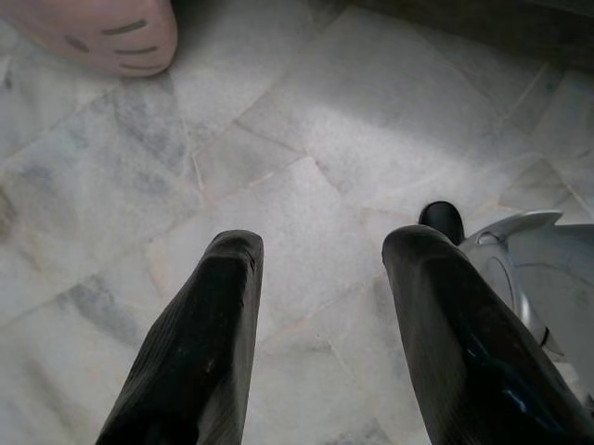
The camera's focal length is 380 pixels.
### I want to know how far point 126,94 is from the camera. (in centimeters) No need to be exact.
71 cm

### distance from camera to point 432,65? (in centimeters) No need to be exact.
59 cm

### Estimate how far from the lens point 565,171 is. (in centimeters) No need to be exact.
56 cm

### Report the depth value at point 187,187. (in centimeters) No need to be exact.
68 cm

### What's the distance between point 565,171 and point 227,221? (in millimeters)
539 mm

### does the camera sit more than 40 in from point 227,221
no

